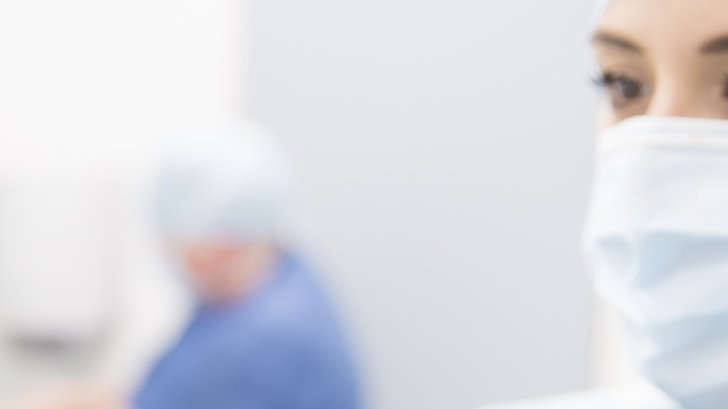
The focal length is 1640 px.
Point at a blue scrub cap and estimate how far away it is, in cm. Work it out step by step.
Position in the image: (224, 187)
Edges: (155, 196), (291, 178)
Span in pixels = sqrt((291 - 155)^2 + (196 - 178)^2) = 137 px
True span ≈ 23.2 cm
Depth = focal length * true span / span in pixels = 1640 * 23.2 / 137 = 277.7 cm
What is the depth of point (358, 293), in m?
3.173
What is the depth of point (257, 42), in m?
3.194
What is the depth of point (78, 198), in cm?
331.8
